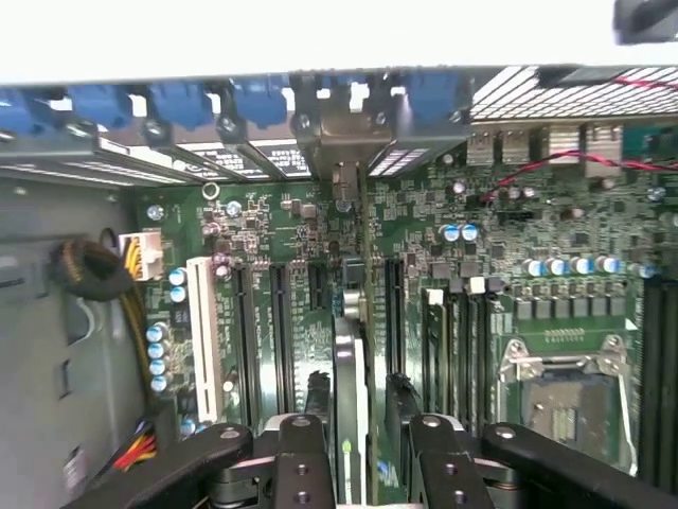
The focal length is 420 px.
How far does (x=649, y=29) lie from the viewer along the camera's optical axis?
7.2cm

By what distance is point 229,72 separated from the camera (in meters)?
0.071

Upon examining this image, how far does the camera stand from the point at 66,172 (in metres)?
0.144

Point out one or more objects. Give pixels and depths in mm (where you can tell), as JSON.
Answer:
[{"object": "processor socket", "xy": [561, 398], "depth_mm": 233}, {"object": "gpu", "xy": [350, 372]}]

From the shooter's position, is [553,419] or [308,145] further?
[553,419]

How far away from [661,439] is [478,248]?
0.155 metres

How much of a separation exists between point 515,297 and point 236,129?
0.590 feet

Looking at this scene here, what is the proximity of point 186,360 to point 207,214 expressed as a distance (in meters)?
0.081

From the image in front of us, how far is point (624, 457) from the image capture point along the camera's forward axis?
0.777 ft

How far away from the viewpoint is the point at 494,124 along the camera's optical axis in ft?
0.618

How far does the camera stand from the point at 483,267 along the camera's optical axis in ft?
0.745

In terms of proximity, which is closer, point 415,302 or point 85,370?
point 85,370

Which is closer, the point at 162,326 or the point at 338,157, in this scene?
the point at 338,157

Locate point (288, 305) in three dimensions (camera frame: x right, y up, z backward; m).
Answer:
(-0.027, -0.025, -0.225)

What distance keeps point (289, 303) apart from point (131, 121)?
0.134 metres

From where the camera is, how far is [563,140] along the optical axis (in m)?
0.194

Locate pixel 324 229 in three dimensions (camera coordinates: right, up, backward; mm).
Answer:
(-7, 16, -224)

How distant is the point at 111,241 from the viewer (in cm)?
21.2
